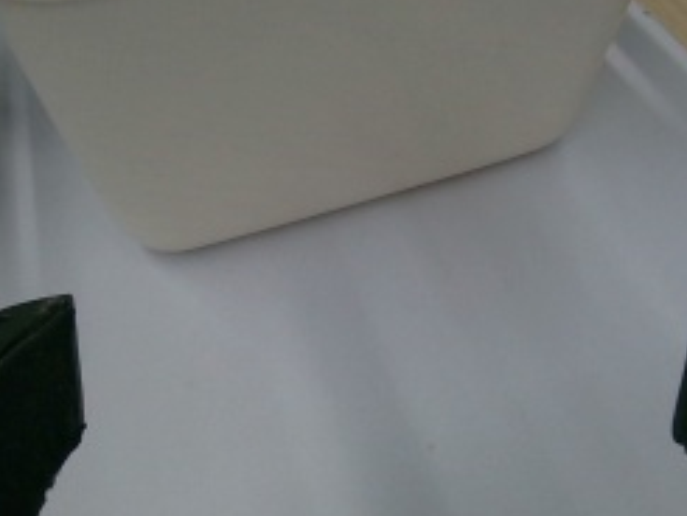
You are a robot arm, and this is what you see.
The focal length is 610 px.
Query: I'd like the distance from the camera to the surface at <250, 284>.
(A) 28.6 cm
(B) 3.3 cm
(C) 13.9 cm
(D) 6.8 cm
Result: A
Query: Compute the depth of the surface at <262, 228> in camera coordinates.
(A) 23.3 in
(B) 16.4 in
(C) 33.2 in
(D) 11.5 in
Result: D
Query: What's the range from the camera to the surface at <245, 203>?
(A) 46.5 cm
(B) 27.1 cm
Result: B
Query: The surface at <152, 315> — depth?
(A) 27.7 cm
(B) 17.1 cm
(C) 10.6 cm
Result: A
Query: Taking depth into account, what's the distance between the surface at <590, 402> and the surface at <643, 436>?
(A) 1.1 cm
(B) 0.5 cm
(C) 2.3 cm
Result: C
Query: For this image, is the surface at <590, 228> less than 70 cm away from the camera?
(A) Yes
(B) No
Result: A
